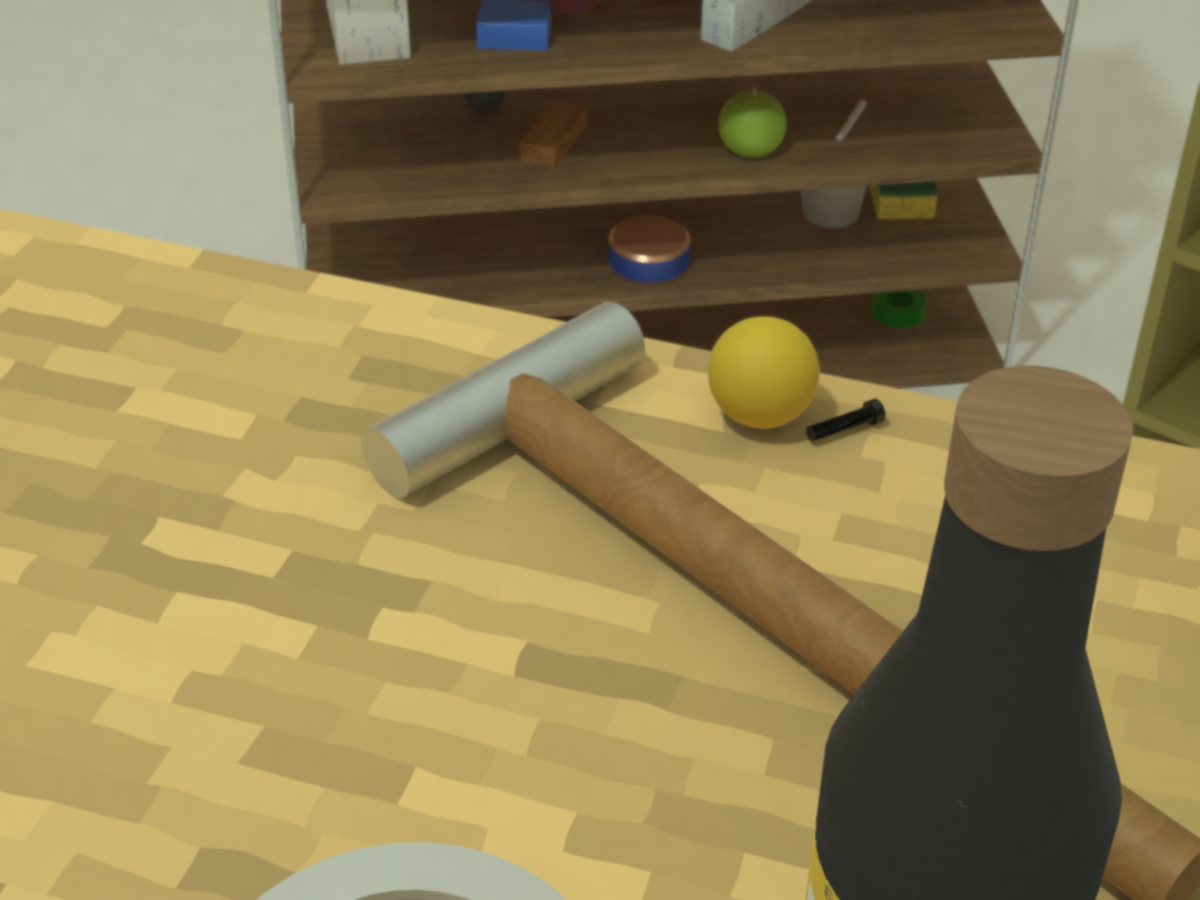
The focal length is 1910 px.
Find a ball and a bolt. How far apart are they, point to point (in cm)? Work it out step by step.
Ball: at (763, 372), depth ≈ 66.1 cm
Bolt: at (848, 420), depth ≈ 68.2 cm
Gap across the image ≈ 3.6 cm
Depth gap = 68.2 - 66.1 = 2.1 cm
Distance = √(gap across the image² + depth gap²) = √(3.6² + 2.1²) = 4.2 cm
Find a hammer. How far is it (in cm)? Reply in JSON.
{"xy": [690, 530], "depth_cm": 61.4}
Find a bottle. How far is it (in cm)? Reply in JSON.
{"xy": [990, 672], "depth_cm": 34.7}
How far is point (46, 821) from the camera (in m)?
0.55
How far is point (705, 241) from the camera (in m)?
2.04
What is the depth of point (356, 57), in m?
1.79
